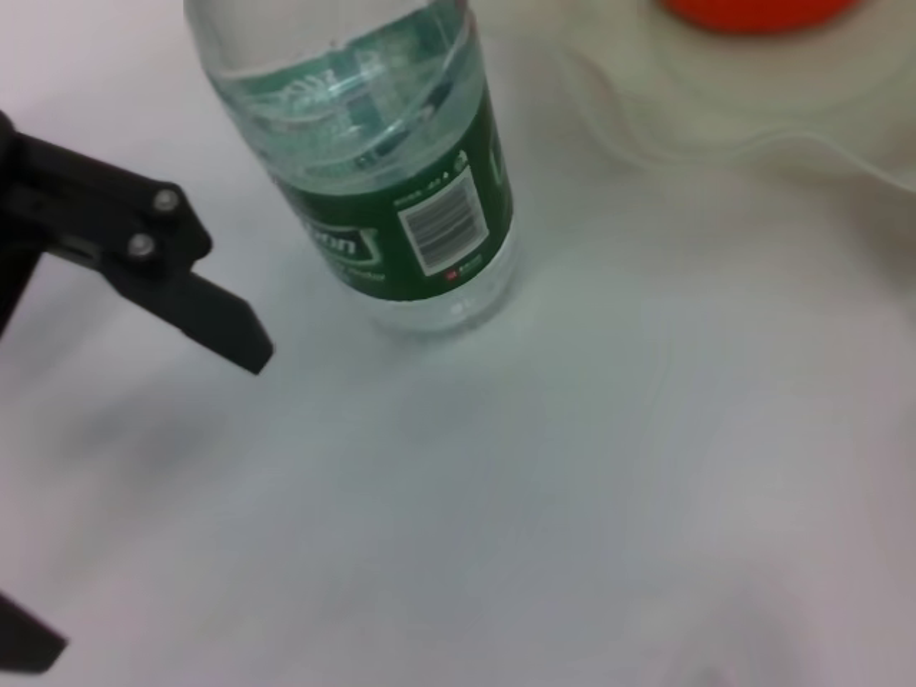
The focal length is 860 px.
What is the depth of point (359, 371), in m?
0.272
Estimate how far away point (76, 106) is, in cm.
35.3
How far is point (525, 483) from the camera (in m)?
0.244
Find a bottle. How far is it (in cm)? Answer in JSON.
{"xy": [417, 188], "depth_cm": 19.7}
